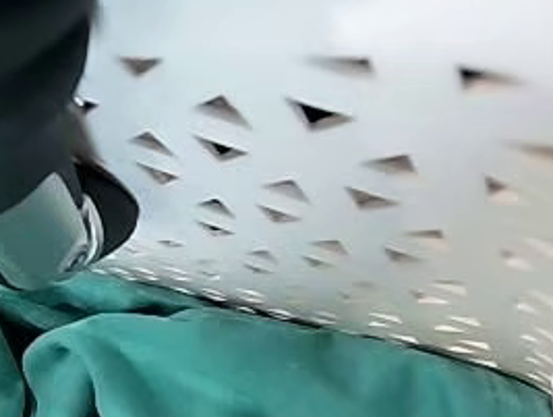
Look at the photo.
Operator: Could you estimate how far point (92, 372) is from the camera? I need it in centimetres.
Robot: 14.6
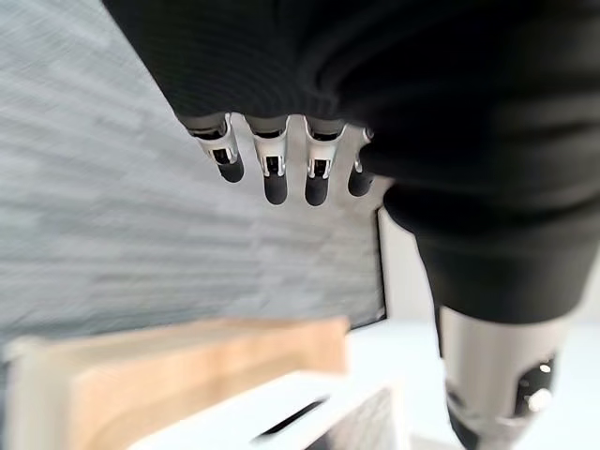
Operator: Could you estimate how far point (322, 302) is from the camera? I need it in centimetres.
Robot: 111.8
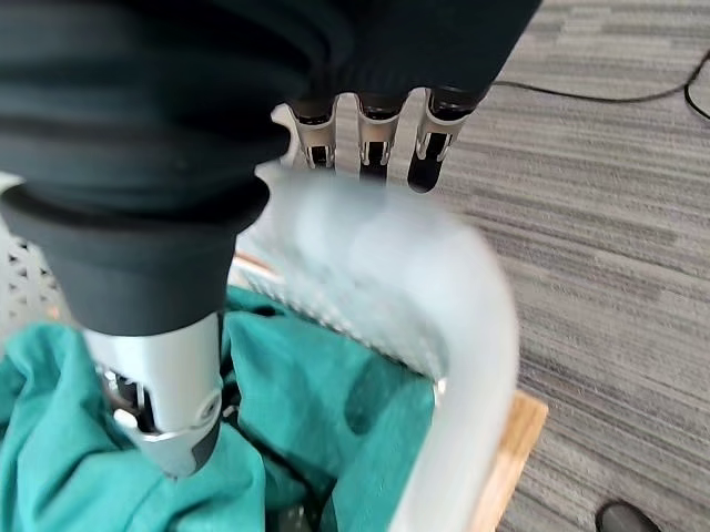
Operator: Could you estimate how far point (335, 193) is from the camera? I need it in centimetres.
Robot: 11.0
